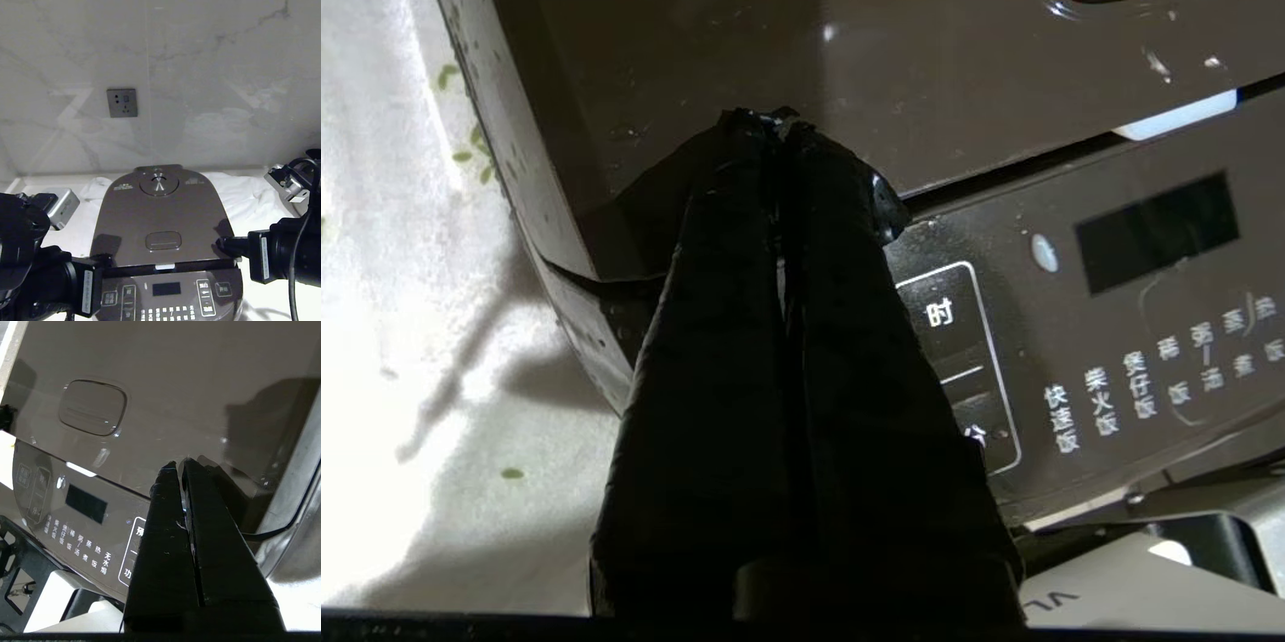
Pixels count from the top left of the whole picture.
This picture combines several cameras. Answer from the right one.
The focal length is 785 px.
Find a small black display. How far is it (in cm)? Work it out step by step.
Pixel: (1157, 231)
Edges: (1145, 198), (1170, 265)
Span in the image = sqrt((1170 - 1145)^2 + (265 - 198)^2) = 72 px
Actual span: about 1.5 cm
Distance = focal length * actual span / span in the image = 785 * 1.5 / 72 = 16.4 cm
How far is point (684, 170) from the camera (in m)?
0.138
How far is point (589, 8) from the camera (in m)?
0.137
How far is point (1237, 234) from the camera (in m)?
0.159
